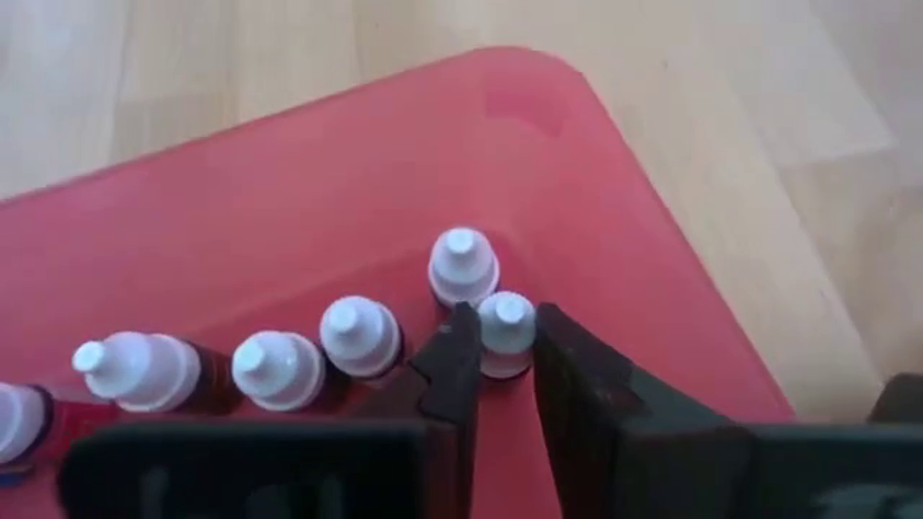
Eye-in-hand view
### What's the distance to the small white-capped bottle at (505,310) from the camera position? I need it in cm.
10 centimeters or so.

